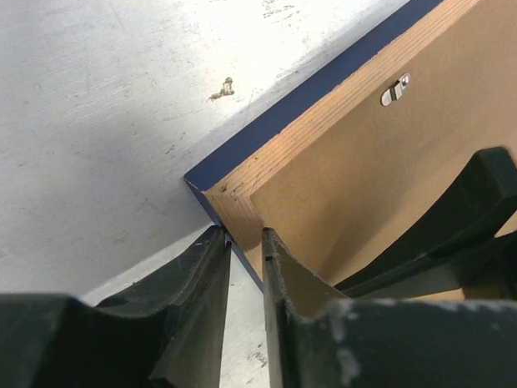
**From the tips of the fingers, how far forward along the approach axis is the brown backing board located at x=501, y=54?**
143 mm

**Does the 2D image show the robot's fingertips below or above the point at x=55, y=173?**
Below

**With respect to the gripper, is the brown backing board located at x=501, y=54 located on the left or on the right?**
Right

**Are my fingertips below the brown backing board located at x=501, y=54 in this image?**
Yes

